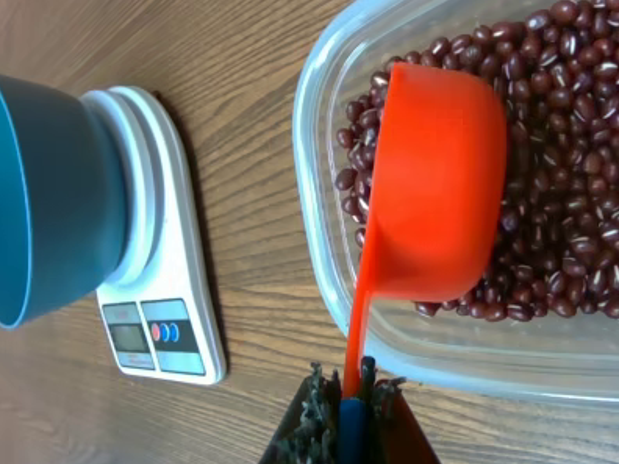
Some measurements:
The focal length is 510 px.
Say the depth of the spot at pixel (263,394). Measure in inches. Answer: 13.0 inches.
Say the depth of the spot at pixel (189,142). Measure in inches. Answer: 14.3 inches.
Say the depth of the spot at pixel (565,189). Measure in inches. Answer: 5.9 inches.
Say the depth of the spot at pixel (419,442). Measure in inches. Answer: 2.7 inches.
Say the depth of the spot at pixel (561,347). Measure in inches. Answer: 5.4 inches.
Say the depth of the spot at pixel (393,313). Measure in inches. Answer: 6.6 inches.
